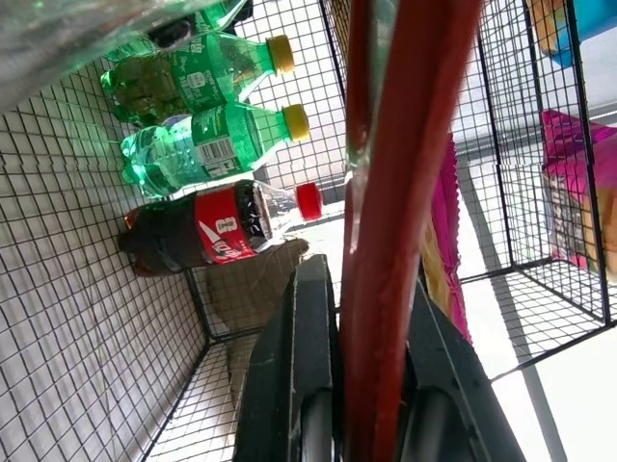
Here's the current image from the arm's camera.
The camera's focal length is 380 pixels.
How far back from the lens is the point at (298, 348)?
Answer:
0.066 m.
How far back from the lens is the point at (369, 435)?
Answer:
0.061 m.
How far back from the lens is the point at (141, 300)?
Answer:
0.300 m.
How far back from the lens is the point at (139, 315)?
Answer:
0.293 m.
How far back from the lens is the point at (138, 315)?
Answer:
0.291 m.
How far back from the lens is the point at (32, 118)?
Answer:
0.225 m.
